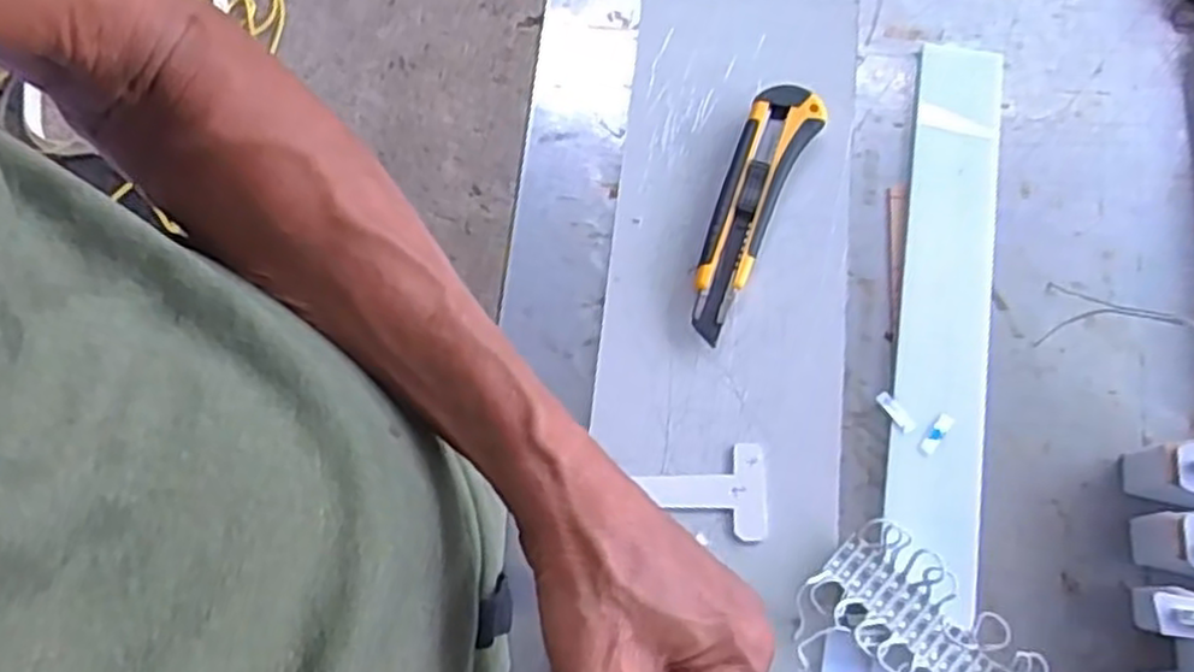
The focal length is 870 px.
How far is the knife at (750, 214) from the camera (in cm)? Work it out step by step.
Edges: (810, 90), (692, 326)
Physical span across the view ≈ 15.3 cm
Span in the image = √((810 - 692)² + (326 - 90)²) = 264 px
Depth = focal length × physical span / span in the image = 870 × 15.3 / 264 = 50.4 cm
